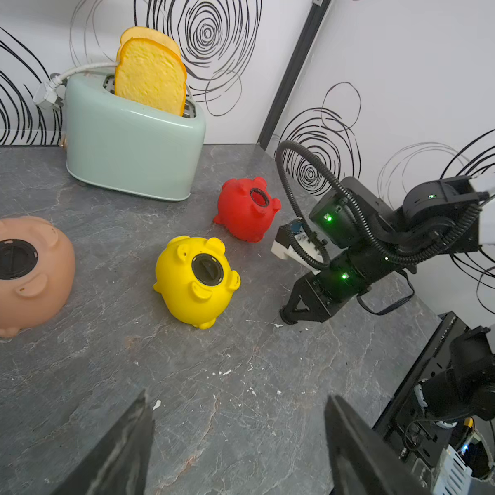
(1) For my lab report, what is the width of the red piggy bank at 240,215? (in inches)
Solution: Approximately 4.4 inches.
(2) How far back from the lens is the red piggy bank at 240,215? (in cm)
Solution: Close to 51.5 centimeters.
